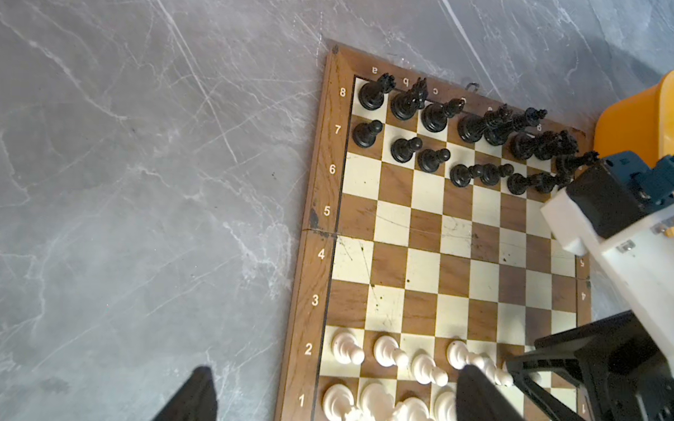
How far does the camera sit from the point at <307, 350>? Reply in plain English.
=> Along the camera's viewing axis, the point at <307, 350> is 8.9 inches out.
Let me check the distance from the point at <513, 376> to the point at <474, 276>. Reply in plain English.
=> The segment joining the point at <513, 376> and the point at <474, 276> has a length of 2.5 inches.
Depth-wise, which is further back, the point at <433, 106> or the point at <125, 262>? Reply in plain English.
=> Of the point at <433, 106> and the point at <125, 262>, the more distant from the viewpoint is the point at <433, 106>.
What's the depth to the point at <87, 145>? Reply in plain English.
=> In this image, the depth of the point at <87, 145> is roughly 8.2 inches.
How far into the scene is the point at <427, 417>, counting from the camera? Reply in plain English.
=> The z-distance from the camera to the point at <427, 417> is 9.1 inches.
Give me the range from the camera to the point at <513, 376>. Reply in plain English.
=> Along the camera's viewing axis, the point at <513, 376> is 10.2 inches out.
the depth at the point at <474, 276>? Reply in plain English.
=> As far as I can tell, the point at <474, 276> is 10.7 inches from the camera.
